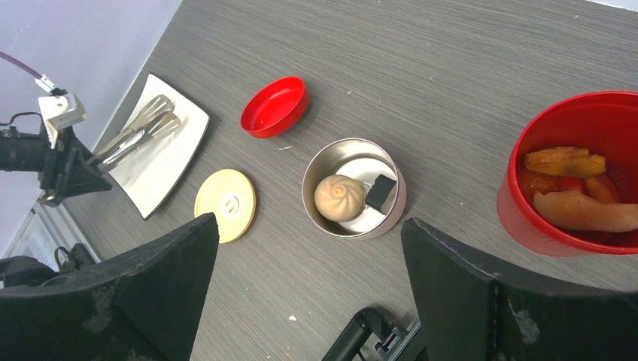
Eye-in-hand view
direct distance the surface at (352,294)–the surface at (460,200) ... 17.3 cm
direct distance the surface at (465,290)–the surface at (420,233) ... 3.7 cm
direct distance the surface at (603,170)–the surface at (397,299) ... 24.1 cm
